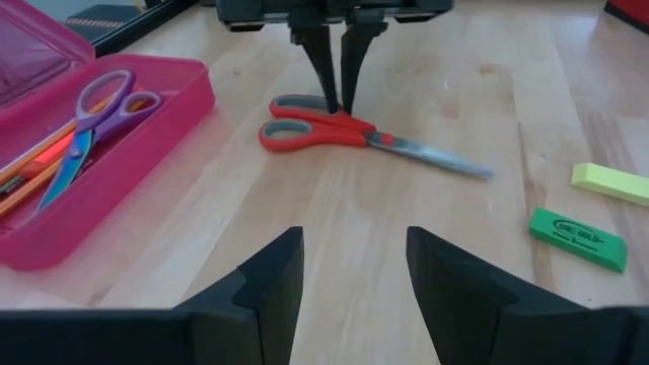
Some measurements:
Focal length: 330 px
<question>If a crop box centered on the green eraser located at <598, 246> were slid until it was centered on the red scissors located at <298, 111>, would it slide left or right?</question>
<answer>left</answer>
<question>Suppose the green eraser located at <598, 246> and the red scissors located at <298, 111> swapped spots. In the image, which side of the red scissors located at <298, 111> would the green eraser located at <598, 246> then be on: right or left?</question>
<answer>left</answer>
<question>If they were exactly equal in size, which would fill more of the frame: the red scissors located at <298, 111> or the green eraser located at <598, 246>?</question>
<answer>the green eraser</answer>
